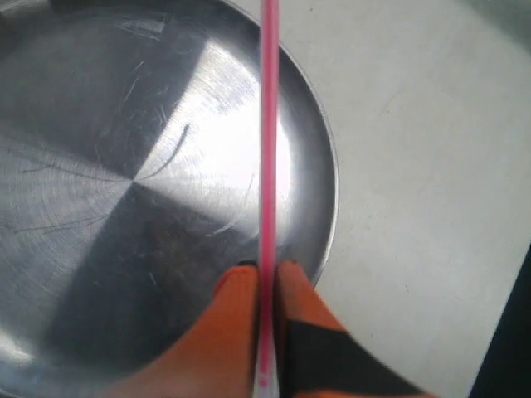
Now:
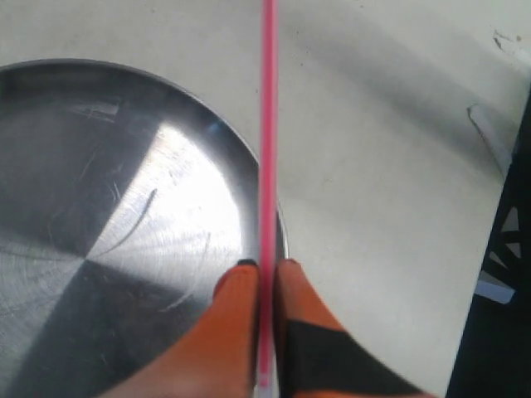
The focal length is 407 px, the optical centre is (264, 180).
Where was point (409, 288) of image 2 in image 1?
[463, 230]
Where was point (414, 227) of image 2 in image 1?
[473, 167]
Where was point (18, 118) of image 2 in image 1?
[63, 32]
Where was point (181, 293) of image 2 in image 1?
[227, 220]
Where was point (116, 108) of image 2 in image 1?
[162, 25]
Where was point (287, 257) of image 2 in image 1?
[336, 191]
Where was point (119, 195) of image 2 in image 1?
[166, 118]
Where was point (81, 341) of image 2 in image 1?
[130, 260]
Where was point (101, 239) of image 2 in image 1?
[148, 162]
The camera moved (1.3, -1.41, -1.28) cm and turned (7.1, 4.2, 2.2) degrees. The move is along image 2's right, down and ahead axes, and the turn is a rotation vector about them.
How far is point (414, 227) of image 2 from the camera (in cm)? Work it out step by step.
In image 1: (473, 167)
Lens distortion: small
Without the rotation = (473, 167) rotated by (-7.1, -4.2, -2.2) degrees = (437, 210)
Parallax in x = 437 - 414 = 23 px
Pixels from centre = 437 - 264 = 173 px
Depth = (focal length * move right - pixels from centre * move ahead) / parallax = (407 * 1.3 - 173 * (-1.28)) / 23 = (529.1 - (-221.44)) / 23 = 750.54 / 23 = 32.6 cm
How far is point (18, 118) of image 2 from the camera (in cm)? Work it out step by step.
In image 1: (63, 32)
Lens distortion: small
Without the rotation = (63, 32) rotated by (-7.1, -4.2, -2.2) degrees = (28, 91)
Parallax in y = 91 - 118 = -27 px
Pixels from centre = 91 - 180 = -89 px
Depth = (focal length * move down - pixels from centre * move ahead) / parallax = (407 * (-1.41) - (-89) * (-1.28)) / (-27) = (-573.87 - 113.92) / (-27) = -687.79 / (-27) = 25.5 cm
